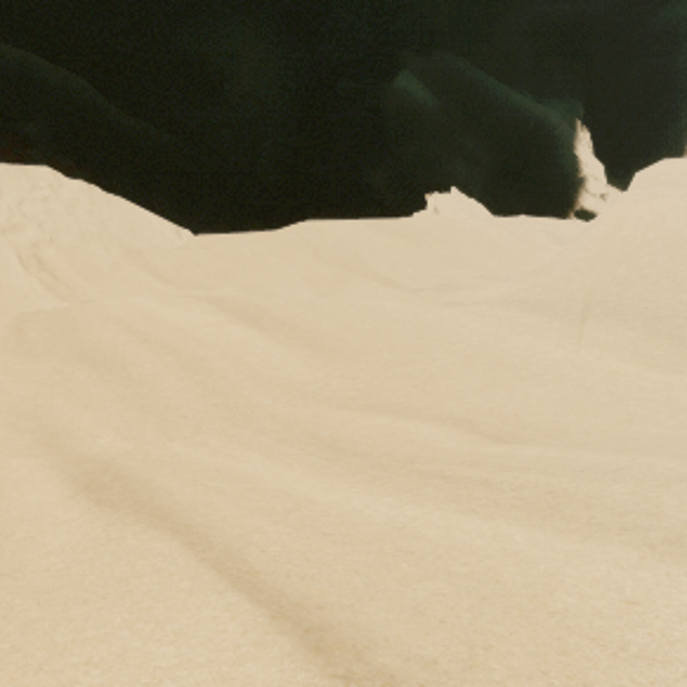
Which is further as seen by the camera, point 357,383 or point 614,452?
point 357,383

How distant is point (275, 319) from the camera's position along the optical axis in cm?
513

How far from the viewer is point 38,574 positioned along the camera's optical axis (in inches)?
83.5

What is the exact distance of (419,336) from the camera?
4776 millimetres

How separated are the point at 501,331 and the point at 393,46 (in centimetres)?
3456

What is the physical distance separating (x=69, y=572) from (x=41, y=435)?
1.65 m

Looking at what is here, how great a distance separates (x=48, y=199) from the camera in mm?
15838

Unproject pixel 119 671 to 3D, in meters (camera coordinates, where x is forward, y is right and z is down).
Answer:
(1.60, -0.47, 0.67)

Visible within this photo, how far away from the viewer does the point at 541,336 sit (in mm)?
4612

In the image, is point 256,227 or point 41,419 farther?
point 256,227

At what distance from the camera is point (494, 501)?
237 centimetres

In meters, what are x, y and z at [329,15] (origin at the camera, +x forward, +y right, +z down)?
(32.78, -0.67, -14.80)

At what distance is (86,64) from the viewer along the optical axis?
26033mm

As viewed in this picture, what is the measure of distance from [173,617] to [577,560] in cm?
90

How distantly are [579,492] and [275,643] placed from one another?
1.15 m

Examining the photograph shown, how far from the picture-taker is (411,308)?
5.41 m

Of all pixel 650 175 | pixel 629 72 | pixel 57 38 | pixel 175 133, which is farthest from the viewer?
pixel 629 72

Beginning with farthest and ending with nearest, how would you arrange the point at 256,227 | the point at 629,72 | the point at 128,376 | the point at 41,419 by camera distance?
1. the point at 629,72
2. the point at 256,227
3. the point at 128,376
4. the point at 41,419

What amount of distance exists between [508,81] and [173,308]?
128ft

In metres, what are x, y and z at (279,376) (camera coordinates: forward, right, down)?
(4.34, -0.39, 0.17)

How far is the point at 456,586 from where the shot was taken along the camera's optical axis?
5.83 feet

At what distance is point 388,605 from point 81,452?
213 centimetres

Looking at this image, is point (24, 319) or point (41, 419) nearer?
point (41, 419)
